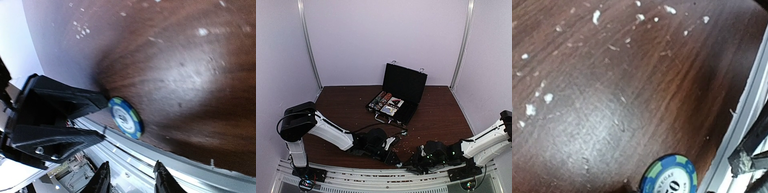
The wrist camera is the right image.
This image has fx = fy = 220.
[INFO] the brown table @ (574, 56) z-depth (centimetres): 8
[INFO] lens-to-spot at pixel (626, 38) distance (centimetres): 10
[INFO] the brown table @ (574, 56) distance from the spot at pixel (727, 136) (centimetres): 12
